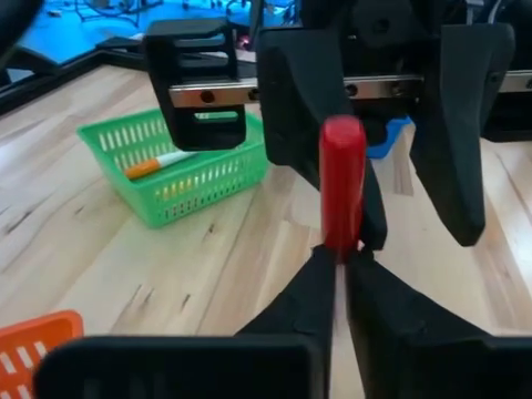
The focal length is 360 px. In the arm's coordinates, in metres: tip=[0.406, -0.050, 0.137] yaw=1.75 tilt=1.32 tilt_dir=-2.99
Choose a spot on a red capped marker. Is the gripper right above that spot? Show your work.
Red capped marker: at (341, 183)
Going straight down, the gripper lands at: (341, 265)
Gap right in the image ≈ -0.006 m
Gap up in the image ≈ -0.008 m (measured in the arm's xy plane; from this camera angle, the point appears above the landing spot)
Image right, in the arm's axes = (cos(yaw), sin(yaw)) = (cos(1.75), sin(1.75)) = (-0.178, 0.984)
Image up, in the arm's axes = (-sin(yaw), cos(yaw)) = (-0.984, -0.178)
Move = gap right × image right + gap up × image up = -0.006 × (-0.178, 0.984) + (-0.008) × (-0.984, -0.178) = (0.009, -0.004) m
New position = tip + move = (0.406, -0.050) + (0.009, -0.004) = (0.415, -0.054) m
Distance to move = √(0.009² + (-0.004)²) = 0.010 m
Lined up (within 0.02 m)? 0.010 < 0.02, so yes
